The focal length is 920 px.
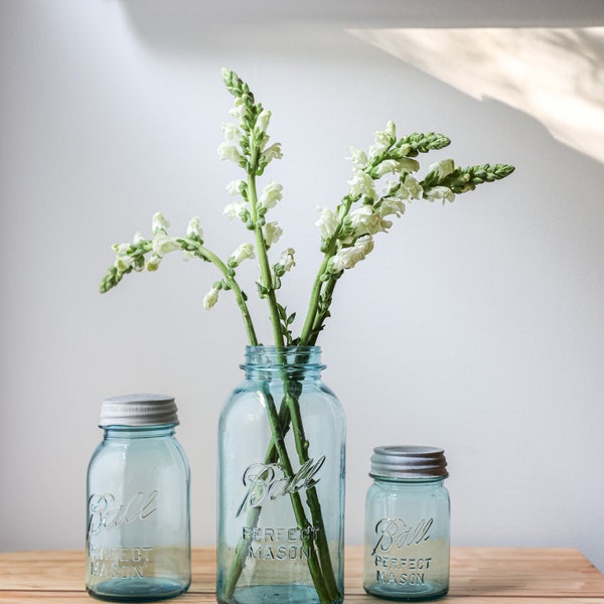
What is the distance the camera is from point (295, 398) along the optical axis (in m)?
1.13

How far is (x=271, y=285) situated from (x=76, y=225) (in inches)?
21.1

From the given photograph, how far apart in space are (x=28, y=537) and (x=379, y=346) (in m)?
0.66

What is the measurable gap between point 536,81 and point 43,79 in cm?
82

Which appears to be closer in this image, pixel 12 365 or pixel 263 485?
pixel 263 485

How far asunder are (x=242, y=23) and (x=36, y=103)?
1.21 feet

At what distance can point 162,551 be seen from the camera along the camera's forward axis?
1.22 meters

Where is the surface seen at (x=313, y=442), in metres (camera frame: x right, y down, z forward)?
(0.01, 0.17, 1.14)

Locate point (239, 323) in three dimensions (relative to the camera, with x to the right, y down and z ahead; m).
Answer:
(-0.10, 0.04, 1.53)

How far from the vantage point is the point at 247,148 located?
114 cm

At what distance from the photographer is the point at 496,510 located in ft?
4.99

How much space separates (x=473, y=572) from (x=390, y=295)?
1.51ft

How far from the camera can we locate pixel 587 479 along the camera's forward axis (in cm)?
151

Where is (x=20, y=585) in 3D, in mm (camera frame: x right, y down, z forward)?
(-381, 384, 1246)

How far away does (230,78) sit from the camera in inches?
44.7

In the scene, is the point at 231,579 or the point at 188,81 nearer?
the point at 231,579

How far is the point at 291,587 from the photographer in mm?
1122

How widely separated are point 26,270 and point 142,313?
0.21 m

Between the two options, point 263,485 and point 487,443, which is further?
point 487,443

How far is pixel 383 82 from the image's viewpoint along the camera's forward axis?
5.00 feet

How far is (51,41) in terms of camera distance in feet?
5.05
